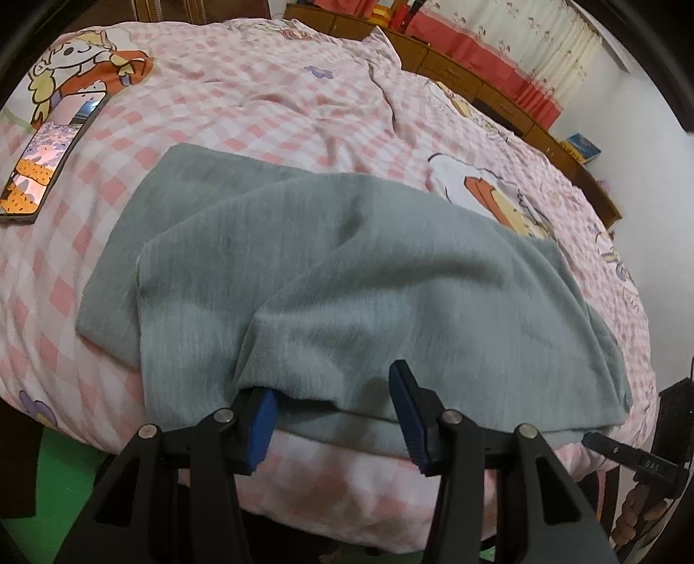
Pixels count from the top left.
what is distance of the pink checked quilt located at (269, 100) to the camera About 25.0 cm.
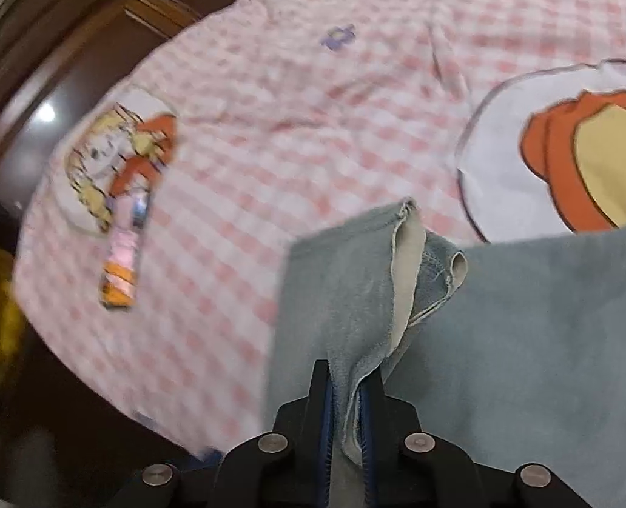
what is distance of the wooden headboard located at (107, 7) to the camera About 71.7 cm.
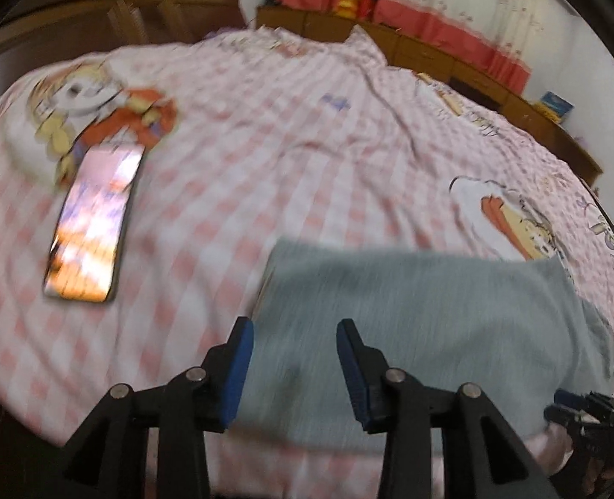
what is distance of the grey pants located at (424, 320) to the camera About 16.6 cm.
